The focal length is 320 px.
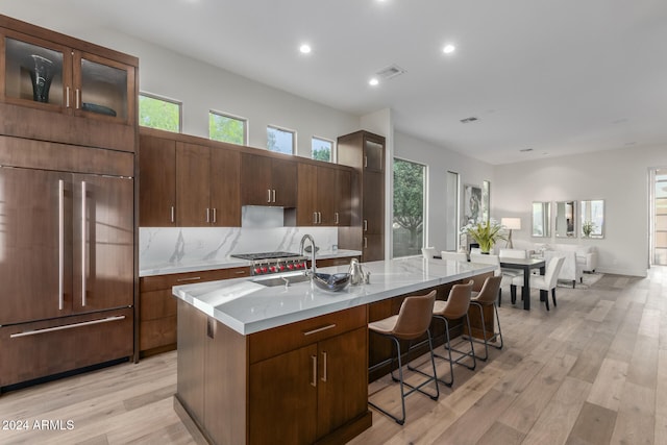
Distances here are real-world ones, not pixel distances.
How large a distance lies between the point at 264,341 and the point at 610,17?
4.18 metres

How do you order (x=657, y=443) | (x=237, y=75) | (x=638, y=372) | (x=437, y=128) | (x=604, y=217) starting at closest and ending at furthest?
(x=657, y=443)
(x=638, y=372)
(x=237, y=75)
(x=437, y=128)
(x=604, y=217)

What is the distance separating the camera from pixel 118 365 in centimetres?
298

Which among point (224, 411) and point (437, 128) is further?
point (437, 128)

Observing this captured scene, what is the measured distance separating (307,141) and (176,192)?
2373 millimetres

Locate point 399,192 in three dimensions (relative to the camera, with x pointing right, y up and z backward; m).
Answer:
(1.44, 0.66, -6.93)

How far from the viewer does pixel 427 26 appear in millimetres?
3203

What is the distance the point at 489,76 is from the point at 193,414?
4.91 m

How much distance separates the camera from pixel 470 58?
383 cm

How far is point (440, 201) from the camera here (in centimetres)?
795

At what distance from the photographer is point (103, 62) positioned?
2869mm

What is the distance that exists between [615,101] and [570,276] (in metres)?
3.34

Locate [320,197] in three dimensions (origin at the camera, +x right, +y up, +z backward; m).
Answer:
(-0.20, 0.38, -4.88)

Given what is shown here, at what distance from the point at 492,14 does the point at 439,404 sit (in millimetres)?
3450

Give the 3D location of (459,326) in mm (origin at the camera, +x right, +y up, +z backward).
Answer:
(1439, -1195, -3652)

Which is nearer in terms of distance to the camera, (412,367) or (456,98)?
(412,367)

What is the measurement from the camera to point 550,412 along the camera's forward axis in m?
2.26

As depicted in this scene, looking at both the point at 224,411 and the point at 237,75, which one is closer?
the point at 224,411

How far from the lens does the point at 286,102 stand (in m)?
4.88

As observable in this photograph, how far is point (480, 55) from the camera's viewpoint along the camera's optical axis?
3760mm

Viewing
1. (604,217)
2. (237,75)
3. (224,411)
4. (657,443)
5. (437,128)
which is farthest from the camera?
(604,217)

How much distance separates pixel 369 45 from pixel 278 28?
1.01 m

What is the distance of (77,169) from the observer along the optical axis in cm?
268
